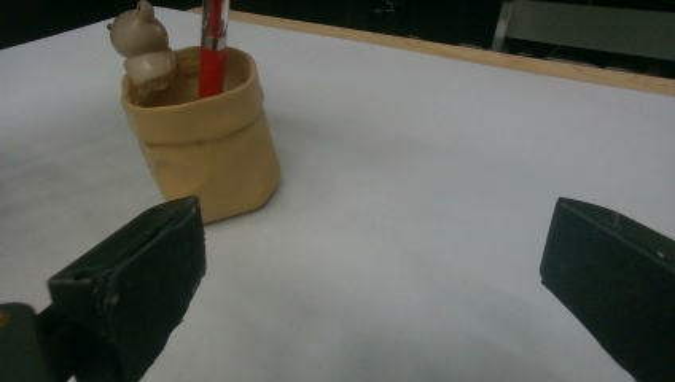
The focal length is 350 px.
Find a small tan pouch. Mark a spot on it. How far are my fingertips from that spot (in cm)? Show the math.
Where the fingertips would meet: pixel (364, 211), depth ≈ 11.2 cm
Small tan pouch: pixel (204, 139), depth ≈ 16.1 cm
Ahead = object depth - fingertip depth = 16.1 - 11.2 = 4.9 cm
Right of the fingertips ≈ -7.1 cm
Down from the fingertips ≈ -3.1 cm
Distance = √(ahead² + right² + down²) = √(4.9² + (-7.1)² + (-3.1)²) = 9.2 cm
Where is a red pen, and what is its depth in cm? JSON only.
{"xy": [217, 77], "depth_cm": 17.3}
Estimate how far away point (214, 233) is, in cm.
19.6
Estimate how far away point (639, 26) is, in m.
1.274
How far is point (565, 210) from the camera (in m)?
0.077
